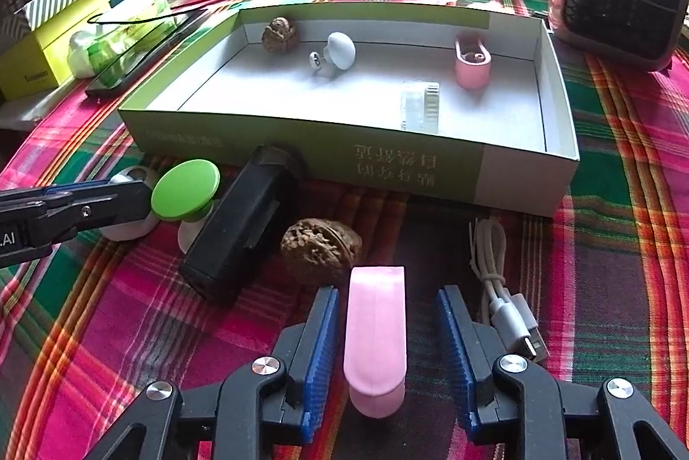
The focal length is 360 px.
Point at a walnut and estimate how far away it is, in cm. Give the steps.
Position in the image: (320, 250)
Endpoints: (281, 252), (360, 252)
Apparent size = 360 - 281 = 79 px
True size ~ 2.8 cm
Distance from the camera = focal length * true size / apparent size = 360 * 2.8 / 79 = 12.8 cm
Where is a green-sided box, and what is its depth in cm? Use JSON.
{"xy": [219, 98], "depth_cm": 22.2}
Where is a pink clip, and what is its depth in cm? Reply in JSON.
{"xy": [375, 329], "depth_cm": 9.7}
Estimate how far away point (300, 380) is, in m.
0.07
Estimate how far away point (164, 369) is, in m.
0.11
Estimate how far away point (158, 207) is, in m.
0.13
